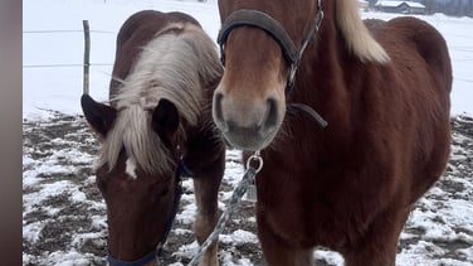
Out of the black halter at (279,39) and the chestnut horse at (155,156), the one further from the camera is the chestnut horse.
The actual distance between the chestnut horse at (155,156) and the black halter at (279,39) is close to 79 centimetres.
